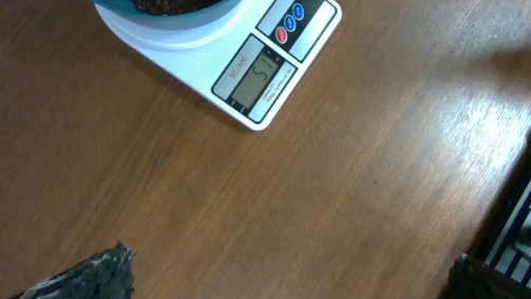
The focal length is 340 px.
Measured in the wrist cam image, the scale at (x=240, y=58)'s vertical distance from the end effector's aim line is 0.009 m up.
To reach the display at (x=261, y=72), the hand has to go left.
Ignoring sideways offset, the scale at (x=240, y=58) is ahead of the fingertips along the gripper's axis by 0.253 m.
Measured sideways from the fingers, the position of the scale at (x=240, y=58) is 0.052 m to the left.
